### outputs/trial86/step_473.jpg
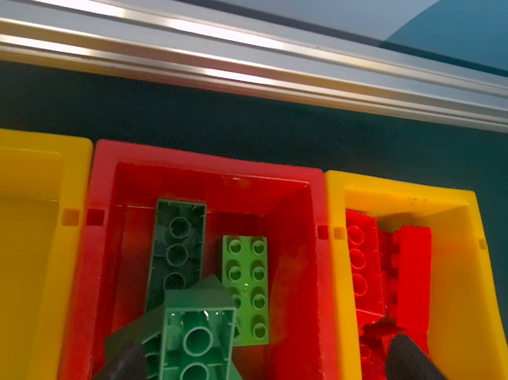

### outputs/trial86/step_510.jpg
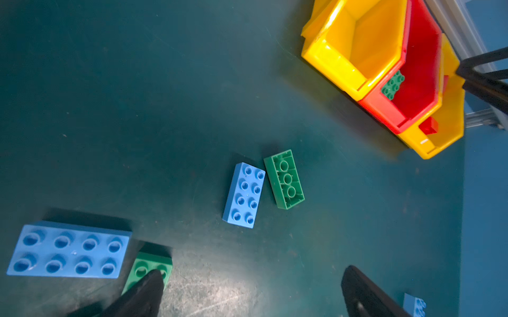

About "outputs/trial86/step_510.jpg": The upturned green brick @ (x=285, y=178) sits six inches from the gripper's fingertips.
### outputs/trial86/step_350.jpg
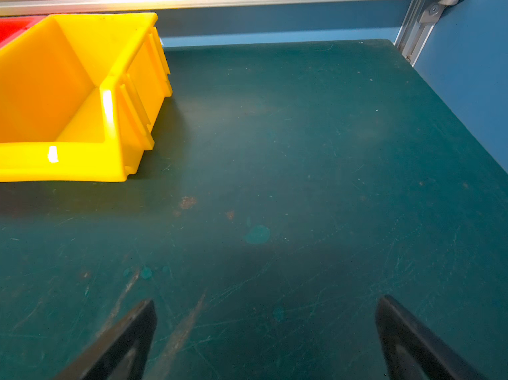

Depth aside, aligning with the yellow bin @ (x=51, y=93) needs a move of eight inches left and two inches up.
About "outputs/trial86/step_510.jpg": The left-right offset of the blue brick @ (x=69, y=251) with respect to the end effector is five inches left.
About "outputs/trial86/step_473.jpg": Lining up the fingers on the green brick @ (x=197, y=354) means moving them one inch left and two inches down.
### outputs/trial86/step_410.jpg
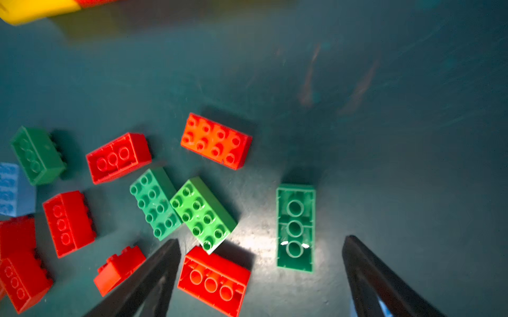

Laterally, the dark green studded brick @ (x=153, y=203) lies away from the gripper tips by four inches left.
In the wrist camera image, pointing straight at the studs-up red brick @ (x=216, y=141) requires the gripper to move up.
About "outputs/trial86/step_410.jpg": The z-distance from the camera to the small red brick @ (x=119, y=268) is seven inches.
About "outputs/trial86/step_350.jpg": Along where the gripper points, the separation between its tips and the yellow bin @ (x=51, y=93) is seven inches.
